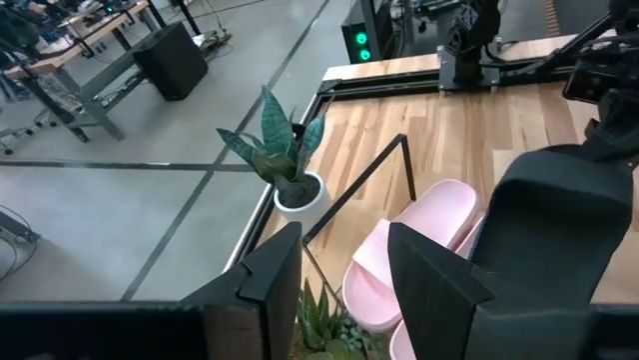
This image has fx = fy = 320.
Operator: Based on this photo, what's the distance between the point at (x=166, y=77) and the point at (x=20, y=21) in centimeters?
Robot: 115
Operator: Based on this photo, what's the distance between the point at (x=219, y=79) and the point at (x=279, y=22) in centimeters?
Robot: 128
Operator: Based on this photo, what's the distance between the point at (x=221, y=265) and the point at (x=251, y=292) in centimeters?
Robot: 188
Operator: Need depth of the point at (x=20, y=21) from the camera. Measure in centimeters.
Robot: 272
